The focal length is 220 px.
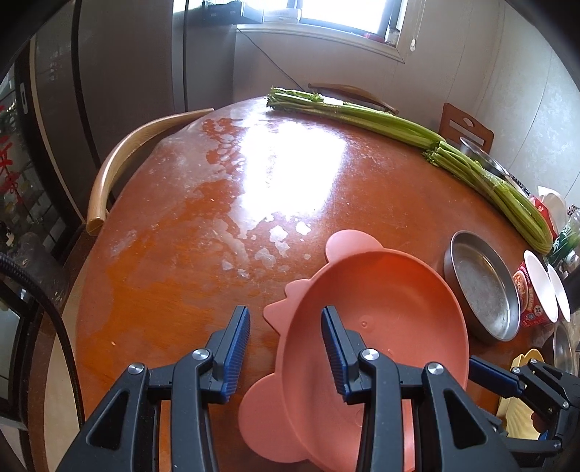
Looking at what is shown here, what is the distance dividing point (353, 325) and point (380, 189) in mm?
189

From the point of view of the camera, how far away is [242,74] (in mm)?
981

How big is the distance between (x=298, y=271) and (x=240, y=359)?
0.088 meters

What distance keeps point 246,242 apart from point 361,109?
15.36 inches

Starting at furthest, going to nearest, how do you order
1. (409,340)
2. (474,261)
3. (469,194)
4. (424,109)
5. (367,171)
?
(424,109) > (469,194) > (367,171) > (474,261) > (409,340)

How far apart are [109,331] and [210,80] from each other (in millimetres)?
980

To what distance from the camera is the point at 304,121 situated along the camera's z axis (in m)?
0.387

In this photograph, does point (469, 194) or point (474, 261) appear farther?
point (469, 194)

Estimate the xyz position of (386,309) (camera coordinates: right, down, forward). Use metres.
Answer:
(0.071, 0.052, 0.148)

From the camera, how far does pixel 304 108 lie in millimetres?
409

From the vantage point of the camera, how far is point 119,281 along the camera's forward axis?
0.135 meters

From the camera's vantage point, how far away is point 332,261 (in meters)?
0.143

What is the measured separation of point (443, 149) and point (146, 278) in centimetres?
55.0

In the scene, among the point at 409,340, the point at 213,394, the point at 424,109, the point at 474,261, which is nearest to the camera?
the point at 213,394

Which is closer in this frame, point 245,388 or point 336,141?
point 245,388

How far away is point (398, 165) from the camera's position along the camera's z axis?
12.99 inches

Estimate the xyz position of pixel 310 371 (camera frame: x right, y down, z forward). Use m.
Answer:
(0.012, 0.079, 0.114)

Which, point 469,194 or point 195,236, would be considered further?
point 469,194

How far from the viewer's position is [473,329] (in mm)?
137

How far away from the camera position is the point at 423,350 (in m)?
0.126

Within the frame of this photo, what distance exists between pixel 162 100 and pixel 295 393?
792 mm

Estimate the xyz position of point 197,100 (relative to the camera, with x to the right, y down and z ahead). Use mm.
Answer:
(-346, -526, 689)

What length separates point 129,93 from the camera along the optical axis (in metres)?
0.490
